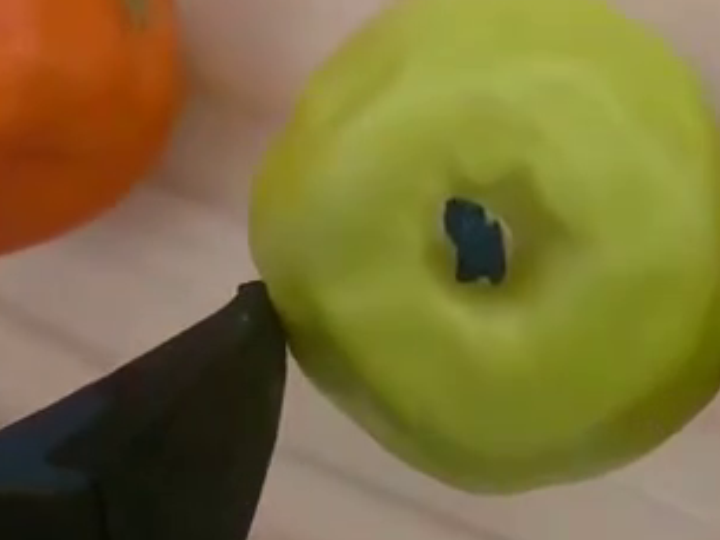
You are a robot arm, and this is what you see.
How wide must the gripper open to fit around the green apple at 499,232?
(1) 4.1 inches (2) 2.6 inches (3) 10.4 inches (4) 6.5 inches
2
